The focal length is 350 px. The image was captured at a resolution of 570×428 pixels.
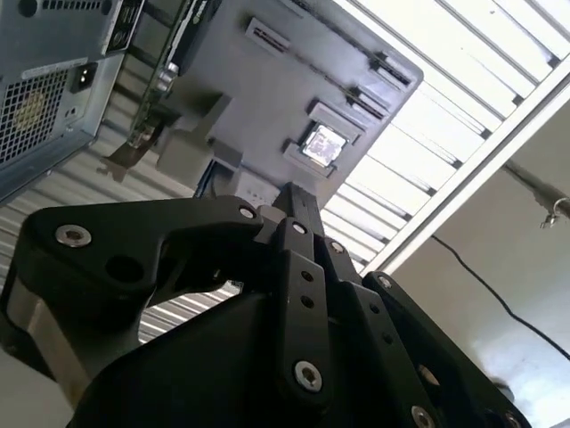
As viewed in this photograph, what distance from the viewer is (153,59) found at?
32.3 centimetres

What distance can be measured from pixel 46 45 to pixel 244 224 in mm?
182

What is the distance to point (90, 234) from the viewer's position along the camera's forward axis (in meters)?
0.07

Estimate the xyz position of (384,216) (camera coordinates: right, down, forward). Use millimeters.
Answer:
(116, 3, 407)

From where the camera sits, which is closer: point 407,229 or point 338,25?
point 338,25

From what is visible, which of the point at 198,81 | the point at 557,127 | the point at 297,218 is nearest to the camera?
the point at 297,218

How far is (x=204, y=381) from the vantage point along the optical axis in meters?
0.06

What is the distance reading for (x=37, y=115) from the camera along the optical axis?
26.0cm

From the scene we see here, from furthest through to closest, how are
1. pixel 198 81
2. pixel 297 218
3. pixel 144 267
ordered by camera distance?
pixel 198 81, pixel 297 218, pixel 144 267

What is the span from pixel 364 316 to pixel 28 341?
7.5 cm

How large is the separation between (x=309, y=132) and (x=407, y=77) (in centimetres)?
10.1

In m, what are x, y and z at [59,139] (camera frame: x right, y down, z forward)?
(-0.201, -0.066, 0.311)

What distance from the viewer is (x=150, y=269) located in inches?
2.86

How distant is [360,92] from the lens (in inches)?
12.78

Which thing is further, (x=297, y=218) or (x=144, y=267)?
(x=297, y=218)

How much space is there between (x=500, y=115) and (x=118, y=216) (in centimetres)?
37.6

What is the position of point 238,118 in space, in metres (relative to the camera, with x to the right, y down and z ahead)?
(-0.045, -0.093, 0.342)

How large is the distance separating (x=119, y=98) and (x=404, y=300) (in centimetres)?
33.6

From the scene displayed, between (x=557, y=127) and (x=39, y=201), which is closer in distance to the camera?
(x=39, y=201)

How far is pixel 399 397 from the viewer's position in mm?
65

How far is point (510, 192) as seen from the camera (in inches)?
27.61

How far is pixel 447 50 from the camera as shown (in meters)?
0.32

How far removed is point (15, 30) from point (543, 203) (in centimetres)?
61.1
